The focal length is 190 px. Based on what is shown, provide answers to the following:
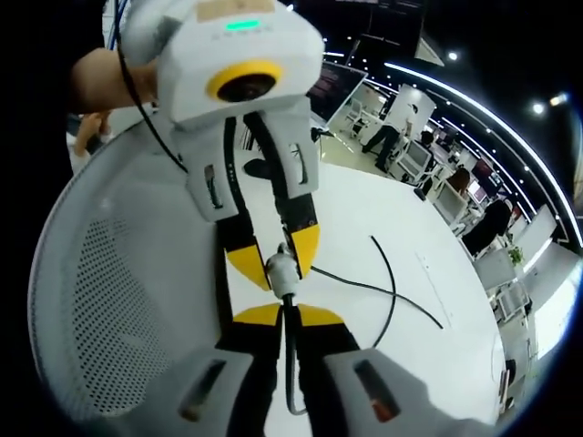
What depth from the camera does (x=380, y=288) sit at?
0.38 meters

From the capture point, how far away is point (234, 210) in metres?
0.11

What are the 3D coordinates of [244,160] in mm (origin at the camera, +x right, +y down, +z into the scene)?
(-140, -181, 550)

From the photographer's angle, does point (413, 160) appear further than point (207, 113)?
Yes

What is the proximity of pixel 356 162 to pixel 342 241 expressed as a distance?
2.98 m

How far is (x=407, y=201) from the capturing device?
31.39 inches

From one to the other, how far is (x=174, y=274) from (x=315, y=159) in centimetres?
26.7

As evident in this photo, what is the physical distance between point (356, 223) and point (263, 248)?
0.950 ft

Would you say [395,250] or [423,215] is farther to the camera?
[423,215]

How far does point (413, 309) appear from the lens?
14.47 inches

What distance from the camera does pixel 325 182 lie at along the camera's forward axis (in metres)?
0.62

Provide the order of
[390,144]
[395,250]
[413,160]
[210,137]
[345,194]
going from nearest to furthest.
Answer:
[210,137]
[395,250]
[345,194]
[413,160]
[390,144]

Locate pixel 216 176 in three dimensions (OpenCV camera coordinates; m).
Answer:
(-0.041, -0.024, 0.099)

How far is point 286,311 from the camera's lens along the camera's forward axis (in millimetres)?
109

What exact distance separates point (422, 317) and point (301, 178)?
486mm

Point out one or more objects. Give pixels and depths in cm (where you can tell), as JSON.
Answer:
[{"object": "black cable", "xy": [290, 365]}, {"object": "gland", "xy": [281, 269], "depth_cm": 12.0}]

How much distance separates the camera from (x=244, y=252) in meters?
0.12

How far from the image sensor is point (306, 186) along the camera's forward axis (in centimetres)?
11.6
